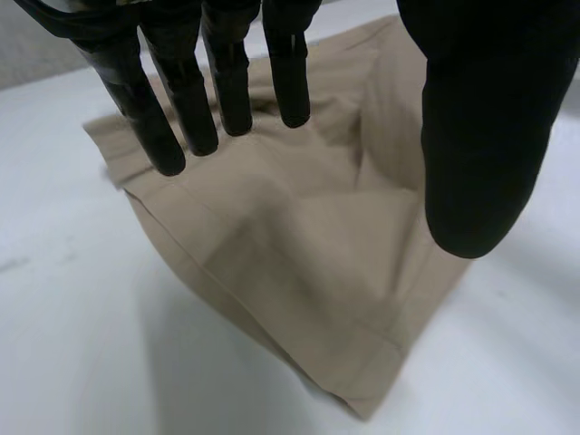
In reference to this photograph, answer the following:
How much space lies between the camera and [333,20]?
28.57 inches

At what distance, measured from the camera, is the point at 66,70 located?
0.684m

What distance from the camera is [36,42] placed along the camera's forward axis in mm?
642
